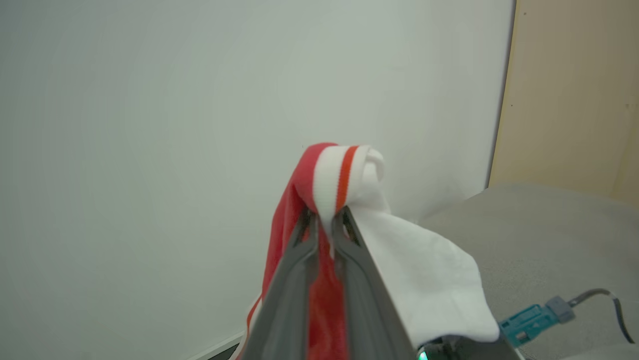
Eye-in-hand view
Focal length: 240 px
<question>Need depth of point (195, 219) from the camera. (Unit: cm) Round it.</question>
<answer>59</answer>
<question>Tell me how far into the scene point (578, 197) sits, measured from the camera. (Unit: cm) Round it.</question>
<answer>88</answer>
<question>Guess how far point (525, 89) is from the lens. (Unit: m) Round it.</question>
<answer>1.28</answer>
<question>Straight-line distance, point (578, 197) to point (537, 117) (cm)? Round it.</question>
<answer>61</answer>
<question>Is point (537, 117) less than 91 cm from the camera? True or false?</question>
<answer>False</answer>
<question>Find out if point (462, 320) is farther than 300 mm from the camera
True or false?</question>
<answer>False</answer>
